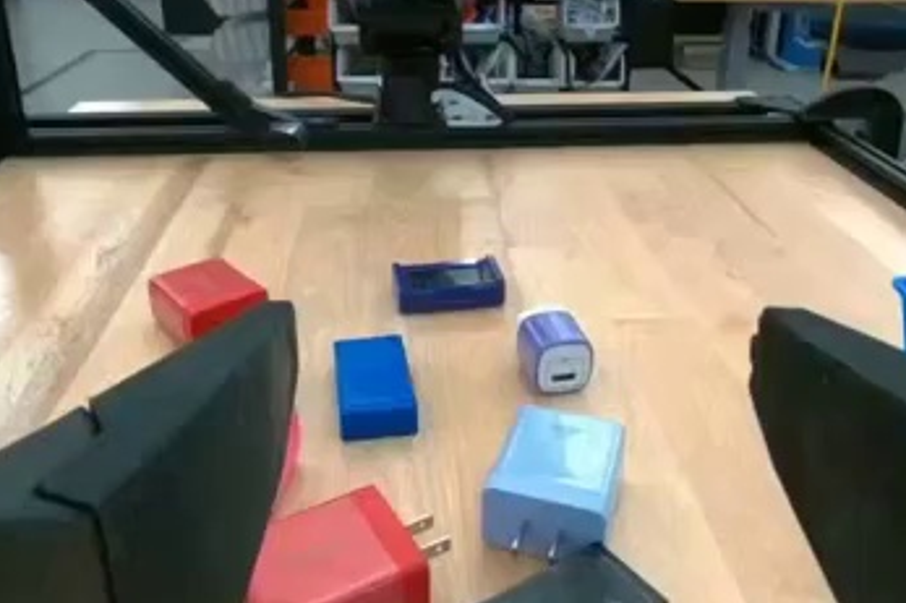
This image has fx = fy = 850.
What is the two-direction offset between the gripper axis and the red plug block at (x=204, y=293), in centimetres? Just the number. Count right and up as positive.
-13.4, -15.3
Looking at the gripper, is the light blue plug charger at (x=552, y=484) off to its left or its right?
right
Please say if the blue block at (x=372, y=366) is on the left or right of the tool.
left
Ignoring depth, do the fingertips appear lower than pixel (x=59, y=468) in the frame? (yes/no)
No
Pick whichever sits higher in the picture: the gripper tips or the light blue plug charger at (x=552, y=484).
The gripper tips
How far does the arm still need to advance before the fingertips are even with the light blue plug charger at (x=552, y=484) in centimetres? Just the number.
15.2
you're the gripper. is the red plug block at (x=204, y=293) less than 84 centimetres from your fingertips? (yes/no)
Yes
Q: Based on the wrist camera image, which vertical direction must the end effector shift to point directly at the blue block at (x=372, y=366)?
down
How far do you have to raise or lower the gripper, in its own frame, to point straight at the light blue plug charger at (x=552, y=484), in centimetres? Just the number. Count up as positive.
-15.2
